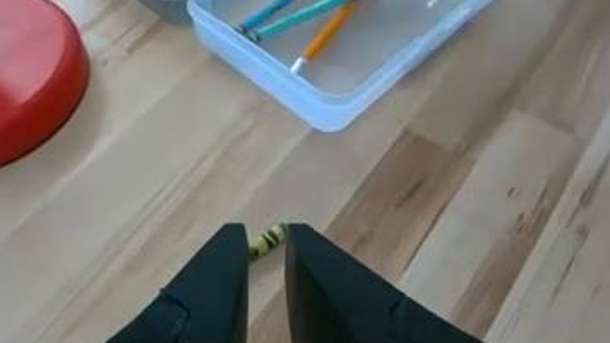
<question>how far away is the spot at (389, 36) from the spot at (278, 218)
[inches]</question>
<answer>6.3</answer>
<question>What's the camera's distance to the spot at (413, 138), in inches?</question>
<answer>13.2</answer>
<question>the depth at the spot at (389, 36), in inches?</question>
<answer>15.1</answer>
